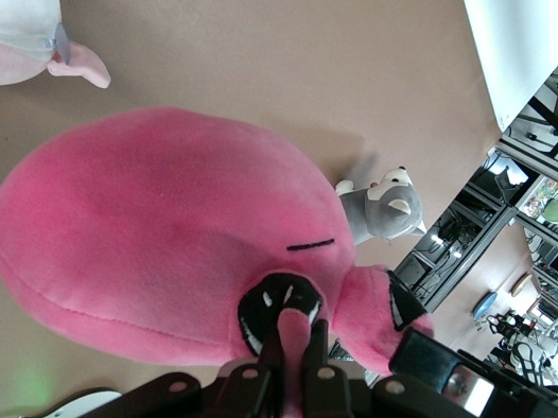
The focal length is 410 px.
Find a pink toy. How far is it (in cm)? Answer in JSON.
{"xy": [161, 234], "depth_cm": 17.8}
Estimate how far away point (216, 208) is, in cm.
18.6
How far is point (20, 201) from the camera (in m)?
0.172
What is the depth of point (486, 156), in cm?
115.8
